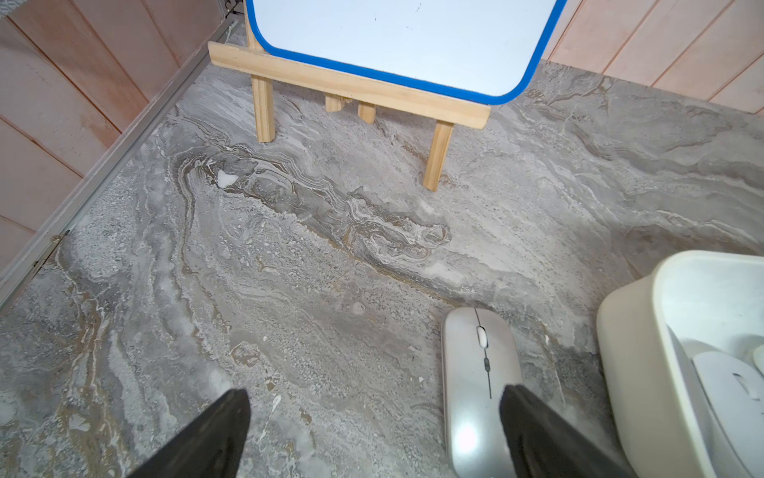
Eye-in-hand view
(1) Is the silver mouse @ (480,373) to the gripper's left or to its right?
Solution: The silver mouse @ (480,373)? right.
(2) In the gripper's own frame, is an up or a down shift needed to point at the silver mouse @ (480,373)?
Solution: You'd move down.
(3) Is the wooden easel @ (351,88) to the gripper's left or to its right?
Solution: The wooden easel @ (351,88)? left.
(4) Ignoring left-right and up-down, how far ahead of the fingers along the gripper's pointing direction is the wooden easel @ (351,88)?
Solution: Something like 16.9 cm.
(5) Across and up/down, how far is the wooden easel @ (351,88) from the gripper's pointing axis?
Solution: It's 1.8 cm to the left and 9.5 cm up in the gripper's frame.
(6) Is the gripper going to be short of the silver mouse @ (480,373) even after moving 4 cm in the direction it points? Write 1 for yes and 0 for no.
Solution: 1
